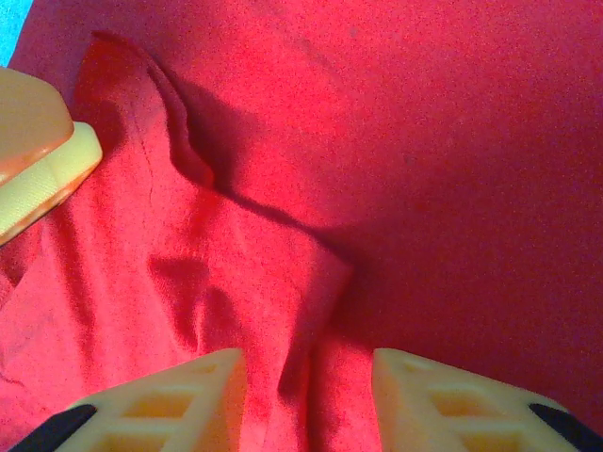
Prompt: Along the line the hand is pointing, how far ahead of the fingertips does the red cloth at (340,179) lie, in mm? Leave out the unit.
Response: 36

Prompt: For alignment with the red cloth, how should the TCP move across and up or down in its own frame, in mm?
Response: right: 9, up: 38

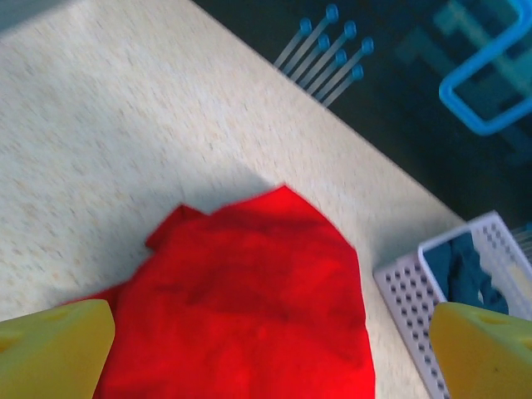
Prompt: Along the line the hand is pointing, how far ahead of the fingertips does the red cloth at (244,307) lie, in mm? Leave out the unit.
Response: 93

